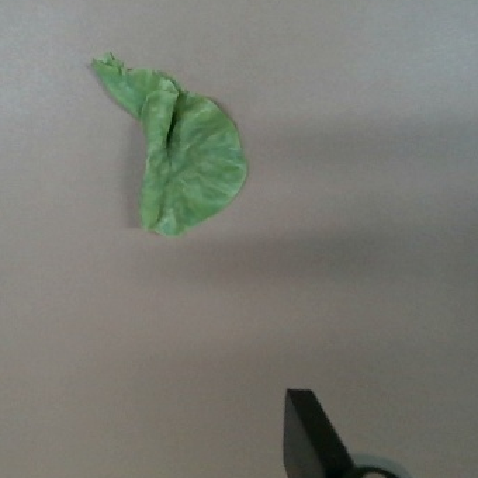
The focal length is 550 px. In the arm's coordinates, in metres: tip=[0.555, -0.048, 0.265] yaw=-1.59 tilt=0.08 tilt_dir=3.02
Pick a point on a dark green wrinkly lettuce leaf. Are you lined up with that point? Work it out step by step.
Dark green wrinkly lettuce leaf: at (197, 168)
Spot straight below the gripper: (148, 231)
Error right in the image ≈ 0.038 m
Error up in the image ≈ 0.050 m
Image right, in the arm's axes = (cos(yaw), sin(yaw)) = (cos(-1.59), sin(-1.59)) = (-0.019, -1.000)
Image up, in the arm's axes = (-sin(yaw), cos(yaw)) = (1.000, -0.019)
Move = error right × image right + error up × image up = 0.038 × (-0.019, -1.000) + 0.050 × (1.000, -0.019) = (0.049, -0.039) m
New position = tip + move = (0.555, -0.048) + (0.049, -0.039) = (0.604, -0.087) m
Length of the move = √(0.049² + (-0.039)²) = 0.063 m
Lined up (within 0.02 m)? 0.063 ≥ 0.02, so no
